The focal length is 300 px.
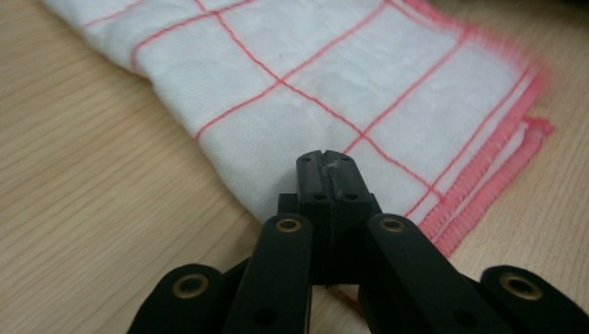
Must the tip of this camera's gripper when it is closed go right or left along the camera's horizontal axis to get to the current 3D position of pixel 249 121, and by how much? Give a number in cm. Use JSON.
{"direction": "left", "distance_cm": 2.8}

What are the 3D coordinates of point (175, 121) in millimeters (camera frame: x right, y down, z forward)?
(-51, -20, 130)

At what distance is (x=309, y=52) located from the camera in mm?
160

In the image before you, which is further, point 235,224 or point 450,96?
point 450,96

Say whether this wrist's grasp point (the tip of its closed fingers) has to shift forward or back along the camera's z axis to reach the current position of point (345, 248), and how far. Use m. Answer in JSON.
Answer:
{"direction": "back", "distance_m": 0.035}

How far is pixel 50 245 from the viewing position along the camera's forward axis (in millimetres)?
104

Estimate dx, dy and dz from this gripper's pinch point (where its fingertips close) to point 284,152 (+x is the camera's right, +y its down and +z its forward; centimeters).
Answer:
(-1.4, -1.3, 0.0)

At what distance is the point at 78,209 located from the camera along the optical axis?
0.11m

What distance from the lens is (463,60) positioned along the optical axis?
0.17 metres

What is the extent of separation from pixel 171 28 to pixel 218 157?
8.0 cm

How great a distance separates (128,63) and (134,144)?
42 mm

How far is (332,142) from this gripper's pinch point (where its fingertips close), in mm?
20

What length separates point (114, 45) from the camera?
0.467ft

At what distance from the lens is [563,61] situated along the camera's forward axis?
173mm

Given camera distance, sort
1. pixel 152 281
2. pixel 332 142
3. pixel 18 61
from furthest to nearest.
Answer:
pixel 18 61 > pixel 332 142 > pixel 152 281

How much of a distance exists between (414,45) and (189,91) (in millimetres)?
126

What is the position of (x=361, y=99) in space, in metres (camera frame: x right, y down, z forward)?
(0.033, -0.033, 0.146)

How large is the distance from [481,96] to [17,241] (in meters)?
0.21

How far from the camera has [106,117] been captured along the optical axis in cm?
13.4

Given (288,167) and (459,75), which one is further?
(459,75)

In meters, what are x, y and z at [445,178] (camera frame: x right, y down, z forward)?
(0.064, 0.005, 0.128)

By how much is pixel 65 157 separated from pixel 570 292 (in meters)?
0.20

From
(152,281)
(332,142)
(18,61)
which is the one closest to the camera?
(152,281)

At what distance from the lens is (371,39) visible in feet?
0.55

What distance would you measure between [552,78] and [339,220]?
16.9cm

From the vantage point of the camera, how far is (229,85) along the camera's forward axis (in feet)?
0.43

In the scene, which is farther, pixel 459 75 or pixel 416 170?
pixel 459 75
